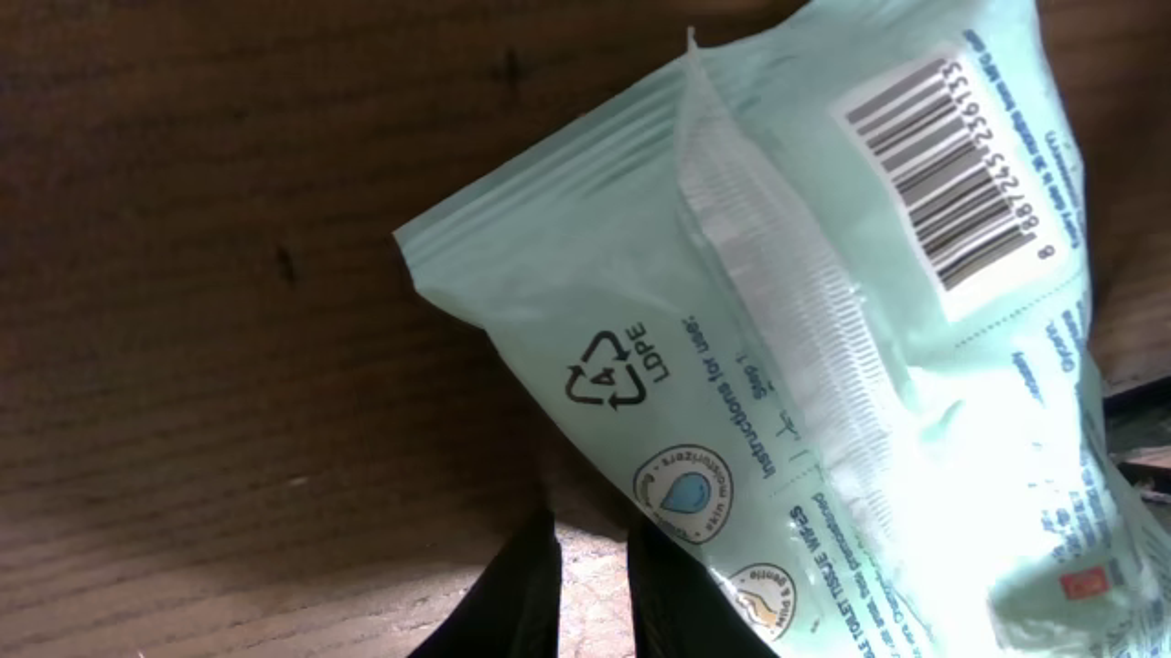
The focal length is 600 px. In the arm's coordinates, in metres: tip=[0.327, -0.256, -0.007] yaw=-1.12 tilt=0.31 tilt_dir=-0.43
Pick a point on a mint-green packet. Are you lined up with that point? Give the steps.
Mint-green packet: at (765, 273)
Going straight down, the gripper lands at: (580, 531)
Offset right in the picture: about 0.015 m
Offset up in the picture: about 0.046 m
Picture right, in the arm's axes = (cos(yaw), sin(yaw)) = (cos(-1.12), sin(-1.12)) = (0.436, -0.900)
Picture up, in the arm's axes = (-sin(yaw), cos(yaw)) = (0.900, 0.436)
Move = offset right * picture right + offset up * picture up = 0.015 * (0.436, -0.900) + 0.046 * (0.900, 0.436) = (0.048, 0.007) m
Target = tip + move = (0.327, -0.256) + (0.048, 0.007) = (0.375, -0.249) m
Distance to move = sqrt(0.048^2 + 0.007^2) = 0.049 m
Lined up (within 0.02 m)? 0.049 >= 0.02, so no
